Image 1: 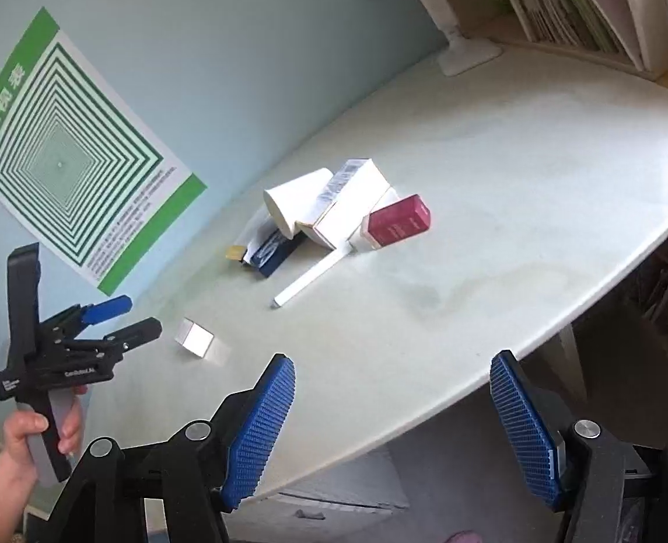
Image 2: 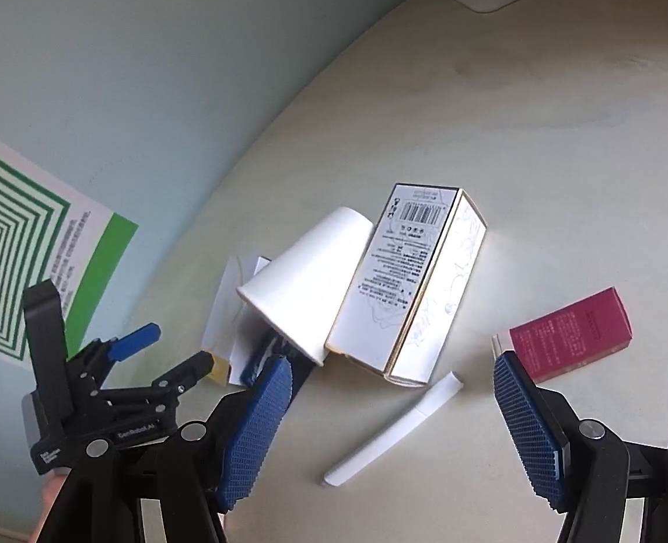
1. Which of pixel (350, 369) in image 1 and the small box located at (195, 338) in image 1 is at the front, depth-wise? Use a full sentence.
Between pixel (350, 369) in image 1 and the small box located at (195, 338) in image 1, the one that comes first in depth is pixel (350, 369) in image 1.
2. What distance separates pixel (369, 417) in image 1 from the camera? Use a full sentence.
The range from the camera to pixel (369, 417) in image 1 is 26.8 cm.
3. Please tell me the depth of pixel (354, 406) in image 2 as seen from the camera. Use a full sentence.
Seen from the camera, pixel (354, 406) in image 2 lies at a depth of 23.4 cm.
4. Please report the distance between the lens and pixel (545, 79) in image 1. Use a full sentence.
The camera's distance to pixel (545, 79) in image 1 comes out to 37.9 cm.
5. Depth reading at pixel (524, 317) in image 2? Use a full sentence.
Pixel (524, 317) in image 2 is at a depth of 18.1 cm.
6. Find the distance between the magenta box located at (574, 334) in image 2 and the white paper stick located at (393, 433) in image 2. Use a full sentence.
The distance from the magenta box located at (574, 334) in image 2 to the white paper stick located at (393, 433) in image 2 is 12.2 cm.
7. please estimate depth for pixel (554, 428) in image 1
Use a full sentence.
Pixel (554, 428) in image 1 is at a depth of 6.7 cm.
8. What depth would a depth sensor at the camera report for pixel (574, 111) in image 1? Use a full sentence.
Along the camera's viewing axis, pixel (574, 111) in image 1 is 30.9 cm out.
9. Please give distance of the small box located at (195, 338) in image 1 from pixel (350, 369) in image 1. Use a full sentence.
The small box located at (195, 338) in image 1 and pixel (350, 369) in image 1 are 28.2 cm apart.
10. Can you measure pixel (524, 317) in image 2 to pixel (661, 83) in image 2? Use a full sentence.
A straight line from pixel (524, 317) in image 2 to pixel (661, 83) in image 2 would be 21.5 cm long.
